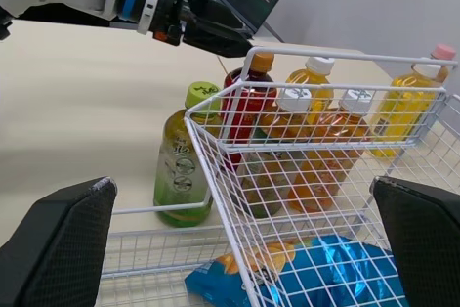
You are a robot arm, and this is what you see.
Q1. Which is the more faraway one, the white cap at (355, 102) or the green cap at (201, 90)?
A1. The white cap

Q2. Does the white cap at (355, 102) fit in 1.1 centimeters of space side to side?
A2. No

